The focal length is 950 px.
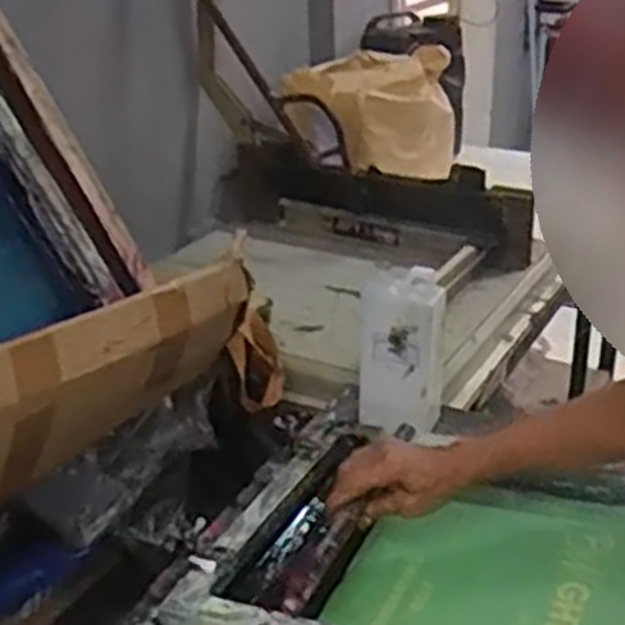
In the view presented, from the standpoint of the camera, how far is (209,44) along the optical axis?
1.799 m

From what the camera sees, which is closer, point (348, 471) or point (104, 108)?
point (348, 471)

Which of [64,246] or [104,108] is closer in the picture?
[64,246]

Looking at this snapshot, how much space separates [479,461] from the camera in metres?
0.913

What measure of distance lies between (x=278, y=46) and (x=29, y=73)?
0.932m

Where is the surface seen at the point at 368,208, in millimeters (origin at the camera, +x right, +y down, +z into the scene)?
(102, -189, 1725)

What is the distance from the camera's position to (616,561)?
2.936 ft

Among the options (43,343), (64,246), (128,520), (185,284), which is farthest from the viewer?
(128,520)

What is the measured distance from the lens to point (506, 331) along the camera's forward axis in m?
1.536

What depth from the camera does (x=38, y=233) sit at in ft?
3.541

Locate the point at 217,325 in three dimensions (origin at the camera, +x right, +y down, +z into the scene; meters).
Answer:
(-0.100, 0.014, 1.025)

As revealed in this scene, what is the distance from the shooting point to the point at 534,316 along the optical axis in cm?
161.0

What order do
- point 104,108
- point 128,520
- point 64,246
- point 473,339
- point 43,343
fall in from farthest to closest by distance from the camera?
point 104,108
point 473,339
point 128,520
point 64,246
point 43,343

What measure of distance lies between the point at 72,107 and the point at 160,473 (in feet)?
2.468

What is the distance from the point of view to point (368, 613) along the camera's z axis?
0.886 meters

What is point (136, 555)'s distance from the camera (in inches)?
46.40

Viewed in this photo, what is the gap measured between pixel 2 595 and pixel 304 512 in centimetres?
37.4

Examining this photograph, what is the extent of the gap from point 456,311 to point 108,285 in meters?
0.626

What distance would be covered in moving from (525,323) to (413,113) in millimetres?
538

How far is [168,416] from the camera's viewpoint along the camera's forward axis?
1236mm

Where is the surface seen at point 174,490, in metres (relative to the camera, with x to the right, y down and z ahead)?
(-0.175, 0.227, 1.224)

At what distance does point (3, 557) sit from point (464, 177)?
3.041ft

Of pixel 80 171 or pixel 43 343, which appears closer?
pixel 43 343
